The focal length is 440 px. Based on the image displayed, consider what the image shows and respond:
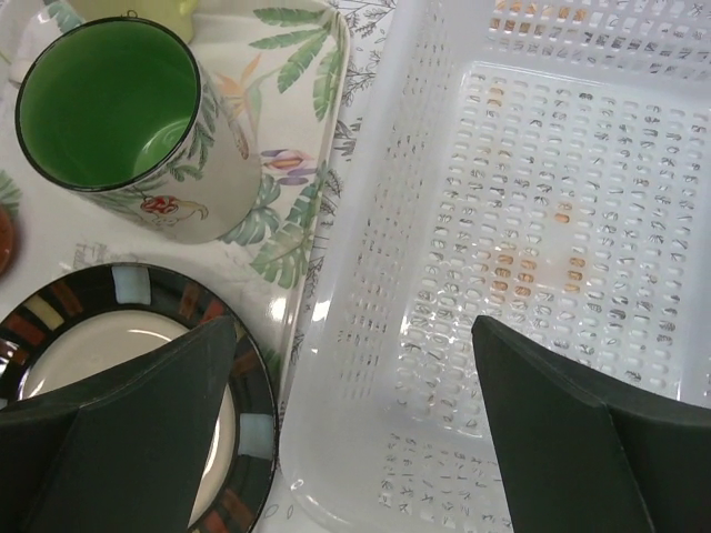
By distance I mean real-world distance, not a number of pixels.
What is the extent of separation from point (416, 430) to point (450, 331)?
0.071 meters

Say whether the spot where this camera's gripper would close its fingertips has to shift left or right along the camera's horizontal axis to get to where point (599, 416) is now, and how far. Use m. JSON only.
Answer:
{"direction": "right", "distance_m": 0.042}

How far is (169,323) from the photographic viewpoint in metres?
0.303

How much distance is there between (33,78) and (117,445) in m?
0.245

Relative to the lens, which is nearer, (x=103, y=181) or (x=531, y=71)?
(x=103, y=181)

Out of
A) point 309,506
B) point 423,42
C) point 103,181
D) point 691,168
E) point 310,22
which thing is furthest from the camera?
point 310,22

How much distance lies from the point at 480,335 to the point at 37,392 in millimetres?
319

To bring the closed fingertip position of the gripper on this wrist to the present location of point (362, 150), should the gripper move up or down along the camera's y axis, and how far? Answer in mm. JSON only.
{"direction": "up", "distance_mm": 80}

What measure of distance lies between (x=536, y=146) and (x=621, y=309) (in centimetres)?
13.0

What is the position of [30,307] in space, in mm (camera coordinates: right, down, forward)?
(-227, 25, 302)

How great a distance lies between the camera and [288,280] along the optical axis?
1.038 ft

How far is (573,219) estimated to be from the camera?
0.309m

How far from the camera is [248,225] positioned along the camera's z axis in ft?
1.066

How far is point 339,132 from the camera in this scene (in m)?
0.337

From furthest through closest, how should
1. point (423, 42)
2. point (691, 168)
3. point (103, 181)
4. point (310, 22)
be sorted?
1. point (310, 22)
2. point (691, 168)
3. point (103, 181)
4. point (423, 42)

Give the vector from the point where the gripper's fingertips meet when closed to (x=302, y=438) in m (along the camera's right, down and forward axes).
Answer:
(-0.023, 0.058, 0.051)

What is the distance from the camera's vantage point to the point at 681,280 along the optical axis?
0.967 feet

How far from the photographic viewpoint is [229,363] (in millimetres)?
147

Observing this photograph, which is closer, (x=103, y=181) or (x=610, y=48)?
(x=103, y=181)

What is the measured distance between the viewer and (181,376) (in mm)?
106

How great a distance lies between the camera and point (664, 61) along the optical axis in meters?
0.309

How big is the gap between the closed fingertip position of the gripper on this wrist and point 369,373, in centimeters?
14.2

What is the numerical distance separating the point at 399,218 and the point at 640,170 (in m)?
0.184

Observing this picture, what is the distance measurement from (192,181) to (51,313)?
6.23 inches

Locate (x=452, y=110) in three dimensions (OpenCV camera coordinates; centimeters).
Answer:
(7.4, -12.3, 33.1)

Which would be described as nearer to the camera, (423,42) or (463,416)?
(423,42)

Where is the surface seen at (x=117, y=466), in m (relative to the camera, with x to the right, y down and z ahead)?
(-0.043, 0.036, 0.078)
